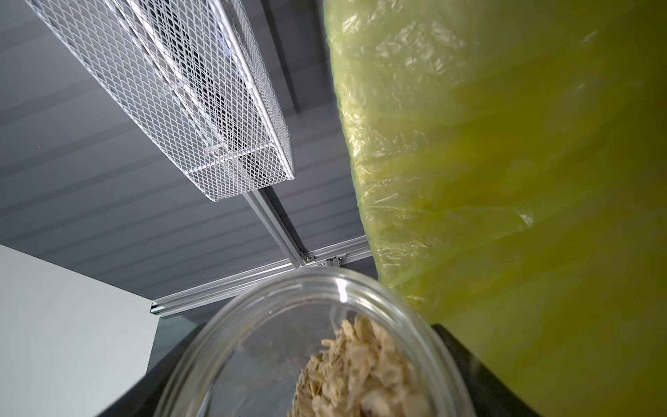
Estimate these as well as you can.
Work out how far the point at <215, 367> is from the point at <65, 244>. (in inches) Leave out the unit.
24.2
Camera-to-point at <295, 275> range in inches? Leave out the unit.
3.5
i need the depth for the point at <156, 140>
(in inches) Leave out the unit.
8.2
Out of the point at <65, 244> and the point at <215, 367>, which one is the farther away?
point at <65, 244>
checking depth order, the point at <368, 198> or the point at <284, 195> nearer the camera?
point at <368, 198>
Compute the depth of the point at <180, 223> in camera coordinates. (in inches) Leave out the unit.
19.3
